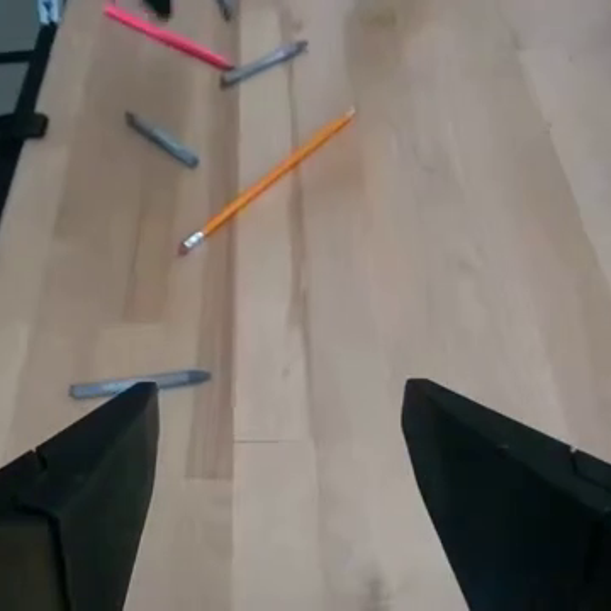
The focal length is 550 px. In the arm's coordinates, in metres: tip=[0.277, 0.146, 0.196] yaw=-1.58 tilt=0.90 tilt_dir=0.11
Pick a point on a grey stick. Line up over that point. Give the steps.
Grey stick: at (177, 379)
Going straight down, the gripper lands at: (306, 543)
Gap right in the picture ≈ -0.072 m
Gap up in the picture ≈ 0.094 m
Picture right, in the arm's axes = (cos(yaw), sin(yaw)) = (cos(-1.58), sin(-1.58)) = (-0.009, -1.000)
Picture up, in the arm's axes = (-sin(yaw), cos(yaw)) = (1.000, -0.009)
Move = gap right * picture right + gap up * picture up = -0.072 * (-0.009, -1.000) + 0.094 * (1.000, -0.009) = (0.095, 0.071) m
Goal = tip + move = (0.277, 0.146) + (0.095, 0.071) = (0.372, 0.217) m
Distance to move = sqrt(0.095^2 + 0.071^2) = 0.119 m
Lined up already (within 0.02 m)? 0.119 >= 0.02, so no
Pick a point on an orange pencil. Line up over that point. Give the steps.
Orange pencil: at (328, 133)
Going straight down, the gripper lands at: (306, 543)
Gap right in the picture ≈ 0.039 m
Gap up in the picture ≈ 0.295 m
Picture right, in the arm's axes = (cos(yaw), sin(yaw)) = (cos(-1.58), sin(-1.58)) = (-0.009, -1.000)
Picture up, in the arm's axes = (-sin(yaw), cos(yaw)) = (1.000, -0.009)
Move = gap right * picture right + gap up * picture up = 0.039 * (-0.009, -1.000) + 0.295 * (1.000, -0.009) = (0.295, -0.042) m
Goal = tip + move = (0.277, 0.146) + (0.295, -0.042) = (0.572, 0.104) m
Distance to move = sqrt(0.295^2 + (-0.042)^2) = 0.298 m
Lined up already (within 0.02 m)? 0.298 >= 0.02, so no
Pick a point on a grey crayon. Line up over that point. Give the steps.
Grey crayon: at (158, 136)
Going straight down, the gripper lands at: (306, 543)
Gap right in the picture ≈ -0.095 m
Gap up in the picture ≈ 0.304 m
Picture right, in the arm's axes = (cos(yaw), sin(yaw)) = (cos(-1.58), sin(-1.58)) = (-0.009, -1.000)
Picture up, in the arm's axes = (-sin(yaw), cos(yaw)) = (1.000, -0.009)
Move = gap right * picture right + gap up * picture up = -0.095 * (-0.009, -1.000) + 0.304 * (1.000, -0.009) = (0.305, 0.092) m
Goal = tip + move = (0.277, 0.146) + (0.305, 0.092) = (0.582, 0.238) m
Distance to move = sqrt(0.305^2 + 0.092^2) = 0.319 m
Lined up already (within 0.02 m)? 0.319 >= 0.02, so no
